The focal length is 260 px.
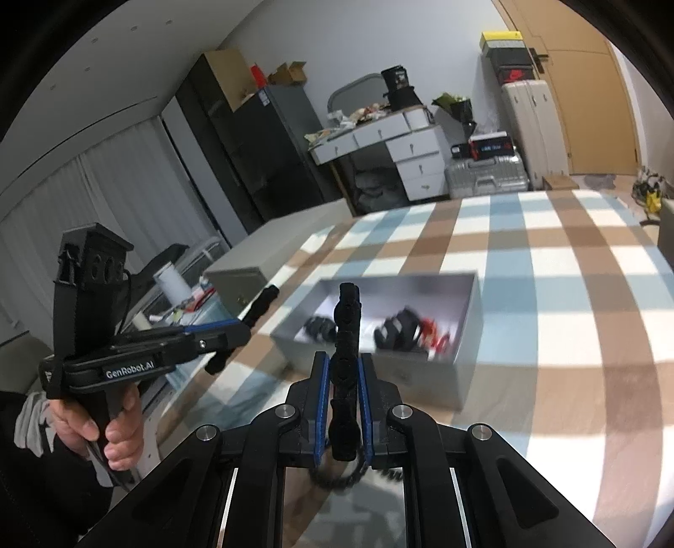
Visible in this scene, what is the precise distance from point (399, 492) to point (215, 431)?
14.4 cm

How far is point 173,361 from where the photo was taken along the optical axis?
131 millimetres

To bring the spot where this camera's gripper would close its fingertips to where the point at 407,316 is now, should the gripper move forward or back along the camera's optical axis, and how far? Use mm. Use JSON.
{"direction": "forward", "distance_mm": 94}

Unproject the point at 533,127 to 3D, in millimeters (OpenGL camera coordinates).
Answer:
(1061, 929, -939)

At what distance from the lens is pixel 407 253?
40.9cm

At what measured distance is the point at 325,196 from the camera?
2064 mm

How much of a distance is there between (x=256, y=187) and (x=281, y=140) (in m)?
0.69

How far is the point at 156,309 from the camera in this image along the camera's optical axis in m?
1.23

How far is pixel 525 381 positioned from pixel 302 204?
7.466 ft

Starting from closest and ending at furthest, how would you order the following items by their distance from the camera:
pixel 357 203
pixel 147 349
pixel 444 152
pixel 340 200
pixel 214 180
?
pixel 147 349
pixel 340 200
pixel 444 152
pixel 357 203
pixel 214 180

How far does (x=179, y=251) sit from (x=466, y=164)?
2.43 meters

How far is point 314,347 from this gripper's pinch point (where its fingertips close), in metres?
0.09

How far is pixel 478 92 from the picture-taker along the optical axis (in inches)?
50.37

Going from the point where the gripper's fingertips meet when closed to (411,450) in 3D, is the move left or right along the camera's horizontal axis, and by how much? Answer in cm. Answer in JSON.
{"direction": "right", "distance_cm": 1.8}

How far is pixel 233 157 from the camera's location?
2.24 meters

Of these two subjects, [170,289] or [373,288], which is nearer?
[373,288]

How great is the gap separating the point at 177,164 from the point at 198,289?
2661 mm

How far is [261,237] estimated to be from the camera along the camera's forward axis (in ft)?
2.64

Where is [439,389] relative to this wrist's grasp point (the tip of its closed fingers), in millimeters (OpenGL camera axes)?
(64, -30, -33)

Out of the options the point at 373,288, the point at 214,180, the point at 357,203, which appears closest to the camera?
the point at 373,288

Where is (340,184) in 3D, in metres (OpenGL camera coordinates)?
(-0.032, 0.912, -2.053)

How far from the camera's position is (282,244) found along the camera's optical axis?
1.974 feet

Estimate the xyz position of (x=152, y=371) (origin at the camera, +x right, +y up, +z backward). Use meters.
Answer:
(-0.113, -0.046, -0.118)

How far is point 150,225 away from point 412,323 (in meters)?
3.50

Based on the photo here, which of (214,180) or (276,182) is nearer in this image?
(276,182)

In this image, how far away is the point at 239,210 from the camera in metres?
2.73

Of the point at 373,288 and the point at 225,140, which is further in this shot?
the point at 225,140
